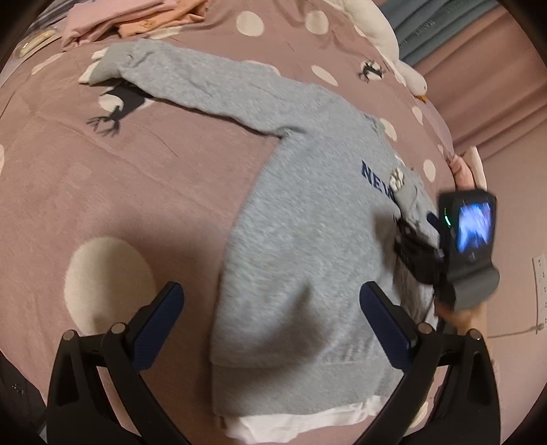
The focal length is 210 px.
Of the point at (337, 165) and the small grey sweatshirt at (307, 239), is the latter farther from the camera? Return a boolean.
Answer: False
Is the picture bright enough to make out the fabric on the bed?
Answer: Yes, the scene is lit well enough to see the fabric clearly.
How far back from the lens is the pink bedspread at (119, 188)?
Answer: 11.8 centimetres
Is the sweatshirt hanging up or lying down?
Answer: Lying down, spread out
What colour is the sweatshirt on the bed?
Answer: The sweatshirt is grey.
